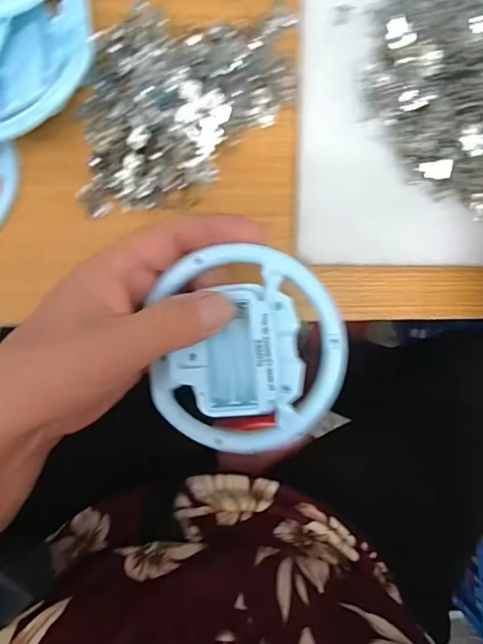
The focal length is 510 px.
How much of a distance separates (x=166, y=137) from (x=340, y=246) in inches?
4.88

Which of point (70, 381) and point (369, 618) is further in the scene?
point (369, 618)

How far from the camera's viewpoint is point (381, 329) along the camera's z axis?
1105mm

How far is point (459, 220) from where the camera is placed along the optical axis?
0.327 meters

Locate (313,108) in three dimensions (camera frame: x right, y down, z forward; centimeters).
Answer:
(4.4, -12.9, 31.5)

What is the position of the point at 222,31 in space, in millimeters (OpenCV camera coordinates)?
(-12, -172, 310)

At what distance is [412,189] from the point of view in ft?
1.054

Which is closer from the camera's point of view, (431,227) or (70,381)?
(70,381)

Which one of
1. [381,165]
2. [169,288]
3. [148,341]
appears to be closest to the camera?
[148,341]

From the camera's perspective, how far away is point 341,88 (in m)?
0.315

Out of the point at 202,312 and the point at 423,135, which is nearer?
the point at 202,312

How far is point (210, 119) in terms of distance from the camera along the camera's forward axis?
303 millimetres

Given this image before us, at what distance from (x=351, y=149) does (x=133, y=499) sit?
0.291 m

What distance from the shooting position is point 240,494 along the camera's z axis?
0.382 metres

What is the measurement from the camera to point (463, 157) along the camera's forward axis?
308 mm

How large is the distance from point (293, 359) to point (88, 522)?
0.759ft

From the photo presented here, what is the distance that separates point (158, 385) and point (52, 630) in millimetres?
137

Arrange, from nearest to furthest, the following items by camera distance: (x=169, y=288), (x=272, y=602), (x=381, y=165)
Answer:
(x=169, y=288) → (x=272, y=602) → (x=381, y=165)

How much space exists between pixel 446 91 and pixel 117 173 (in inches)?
7.69

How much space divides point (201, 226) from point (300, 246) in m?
0.085

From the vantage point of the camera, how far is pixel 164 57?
29.6 cm

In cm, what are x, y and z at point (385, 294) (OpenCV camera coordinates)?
(9.3, -1.7, 33.0)

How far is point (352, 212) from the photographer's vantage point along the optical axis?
322mm
